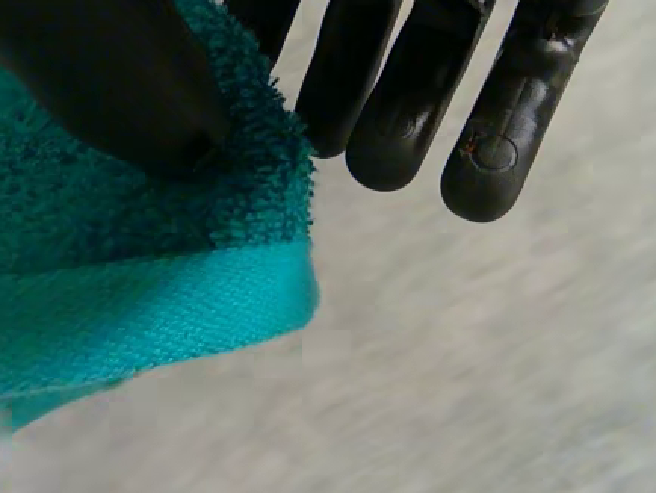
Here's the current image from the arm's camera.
Estimate the distance that separates the spot at pixel (368,223) and the spot at pixel (148,490). (Unit: centimeters)
=> Roughly 31.6 centimetres.
what depth is the spot at pixel (534,468) at
(Unit: centimeters)
=> The spot at pixel (534,468) sits about 59.6 centimetres away.
Tell me how far into the scene the spot at pixel (564,275) sits, measured from the camera. (Unit: centimeters)
=> The spot at pixel (564,275) sits about 58.2 centimetres away.
what's the real distance the spot at pixel (534,468) to the spot at pixel (609,369)
(Unit: centimeters)
=> Looks like 11.9 centimetres.
What's the distance from my viewpoint to the spot at pixel (368,223)? (Unit: centimeters)
=> Maybe 55.3 centimetres.
The spot at pixel (395,357) is how far from the camera? (Unit: centimeters)
=> Estimated at 56.8 centimetres.
the spot at pixel (609,369) further than 90 centimetres from cam
=> no
Tell me the distance from the camera to the spot at pixel (148,490). (Unit: centimeters)
=> Roughly 55.0 centimetres from the viewpoint.
